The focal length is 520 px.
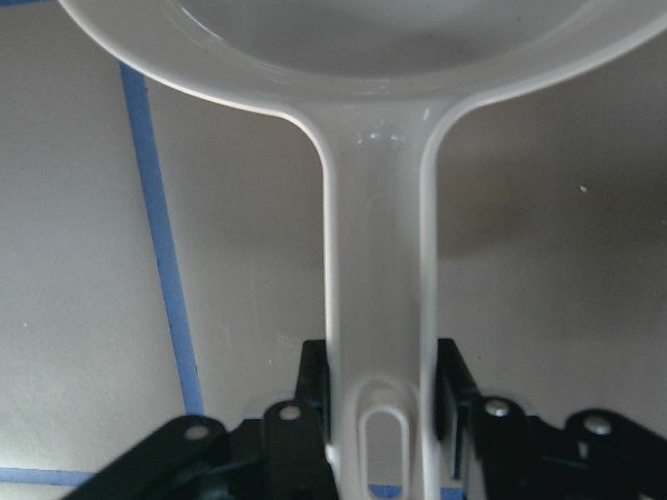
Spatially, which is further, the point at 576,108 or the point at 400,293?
the point at 576,108

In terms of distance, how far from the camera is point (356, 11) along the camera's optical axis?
188 mm

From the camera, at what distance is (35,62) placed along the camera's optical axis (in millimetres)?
218

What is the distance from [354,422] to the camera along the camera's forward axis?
0.152m

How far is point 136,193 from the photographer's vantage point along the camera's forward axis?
228 millimetres

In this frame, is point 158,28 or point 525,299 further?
point 525,299

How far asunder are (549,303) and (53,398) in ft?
0.795

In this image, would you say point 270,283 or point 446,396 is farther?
point 270,283

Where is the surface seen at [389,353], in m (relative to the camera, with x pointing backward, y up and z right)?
(-0.150, -0.030, 0.016)

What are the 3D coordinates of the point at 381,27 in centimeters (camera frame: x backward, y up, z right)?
(-18.9, 8.1, 1.8)

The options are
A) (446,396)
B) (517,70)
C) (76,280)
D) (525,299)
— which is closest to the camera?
(446,396)

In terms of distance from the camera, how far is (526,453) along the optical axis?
0.094 meters

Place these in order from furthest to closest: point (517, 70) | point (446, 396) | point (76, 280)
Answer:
point (76, 280) > point (517, 70) > point (446, 396)

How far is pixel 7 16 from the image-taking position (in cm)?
21.4

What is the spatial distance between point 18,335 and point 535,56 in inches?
10.23

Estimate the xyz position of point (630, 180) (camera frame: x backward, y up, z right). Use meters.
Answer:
(-0.197, 0.027, 0.114)

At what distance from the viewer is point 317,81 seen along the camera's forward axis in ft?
0.624

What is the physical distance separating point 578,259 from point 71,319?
0.753 ft

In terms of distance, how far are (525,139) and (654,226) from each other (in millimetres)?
61

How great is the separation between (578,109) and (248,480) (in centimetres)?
17.2

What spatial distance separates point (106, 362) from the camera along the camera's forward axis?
254mm

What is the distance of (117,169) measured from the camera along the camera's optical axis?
226mm

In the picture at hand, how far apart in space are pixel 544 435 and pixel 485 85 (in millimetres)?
96
